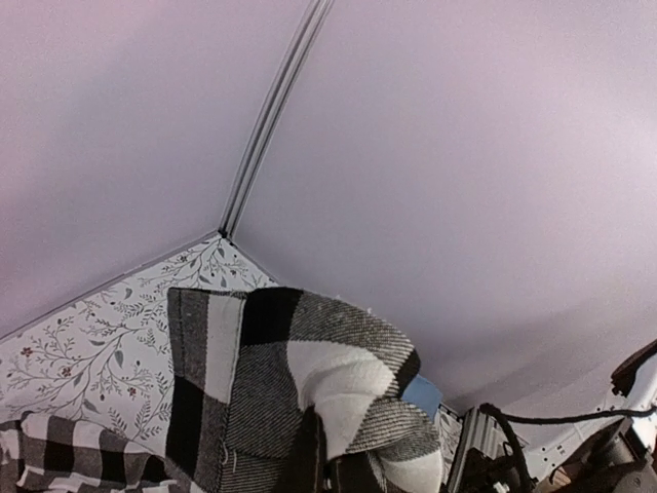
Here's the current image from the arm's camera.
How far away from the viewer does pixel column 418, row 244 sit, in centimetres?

64.0 cm.

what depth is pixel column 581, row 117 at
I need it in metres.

0.433 m.

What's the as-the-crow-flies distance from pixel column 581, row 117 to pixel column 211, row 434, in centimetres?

61.8 cm.

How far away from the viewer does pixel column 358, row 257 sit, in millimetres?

707 mm.

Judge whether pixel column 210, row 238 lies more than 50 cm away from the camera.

Yes.

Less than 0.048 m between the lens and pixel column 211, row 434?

No.

